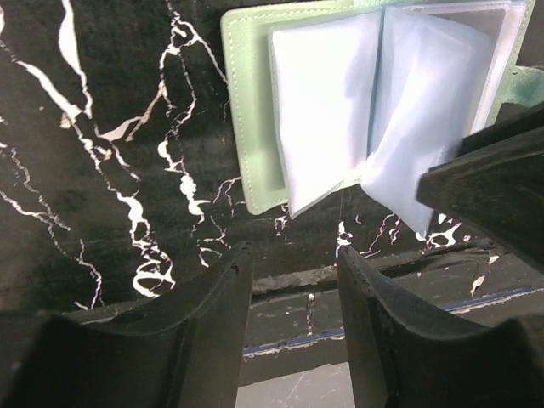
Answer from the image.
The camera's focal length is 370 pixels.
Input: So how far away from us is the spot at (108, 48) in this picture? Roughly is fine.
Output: It's 0.16 metres away.
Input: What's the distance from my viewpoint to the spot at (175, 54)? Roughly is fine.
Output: I'd estimate 0.17 metres.
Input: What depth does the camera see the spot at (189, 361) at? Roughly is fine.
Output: Depth: 0.07 metres.
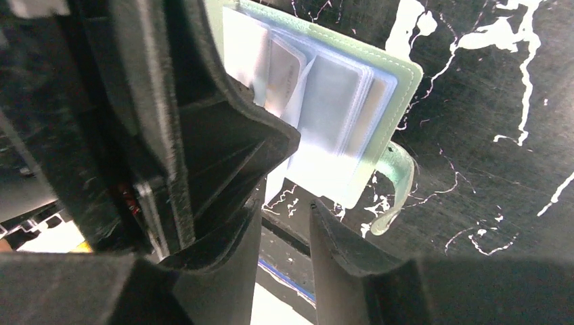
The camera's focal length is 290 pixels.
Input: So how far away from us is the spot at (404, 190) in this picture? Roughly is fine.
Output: It's 0.16 metres away.
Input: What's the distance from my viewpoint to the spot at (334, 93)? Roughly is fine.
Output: I'd estimate 0.15 metres.
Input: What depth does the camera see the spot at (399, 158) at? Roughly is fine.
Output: Depth: 0.16 metres.
